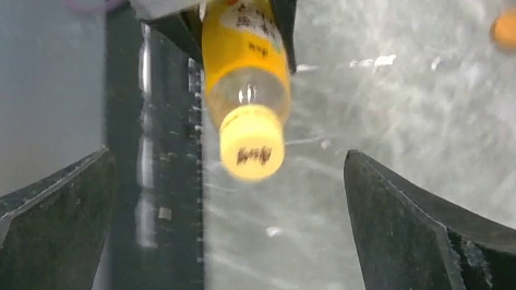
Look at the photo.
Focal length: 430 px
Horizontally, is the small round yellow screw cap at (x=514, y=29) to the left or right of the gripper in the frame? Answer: right
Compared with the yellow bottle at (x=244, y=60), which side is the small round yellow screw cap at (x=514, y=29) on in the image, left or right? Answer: right
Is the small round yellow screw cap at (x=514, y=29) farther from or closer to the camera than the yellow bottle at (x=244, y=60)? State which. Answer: farther
